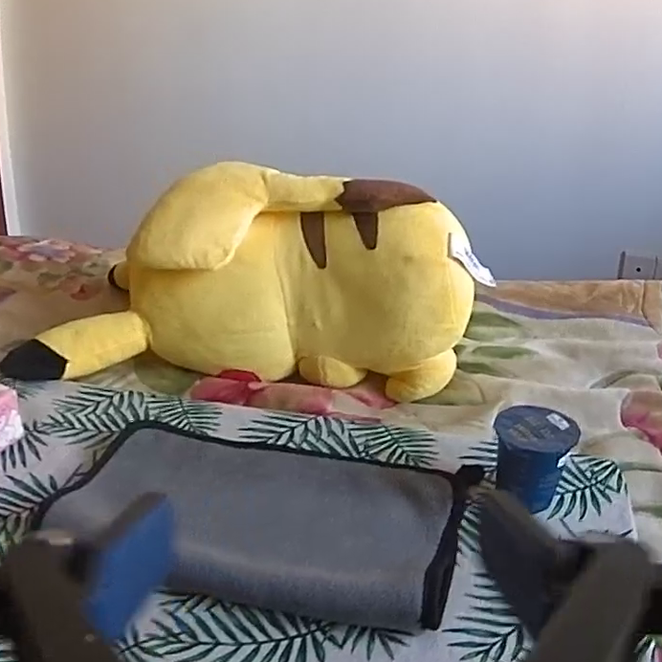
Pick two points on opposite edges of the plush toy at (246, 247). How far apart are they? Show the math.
Actual span ≈ 22.1 cm
Endpoints: (239, 368), (251, 165)
Span in the image = √((251 - 239)² + (368 - 165)²) = 203 px
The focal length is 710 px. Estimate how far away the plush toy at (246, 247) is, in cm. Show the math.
Distance from the camera = focal length · actual span / span in the image = 710 · 22.1 / 203 = 77.3 cm
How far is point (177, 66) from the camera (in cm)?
173.3
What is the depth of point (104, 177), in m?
1.924
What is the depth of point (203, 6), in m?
1.649
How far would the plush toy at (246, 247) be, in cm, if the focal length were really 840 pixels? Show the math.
Distance from the camera = focal length · actual span / span in the image = 840 · 22.1 / 203 = 91.4 cm
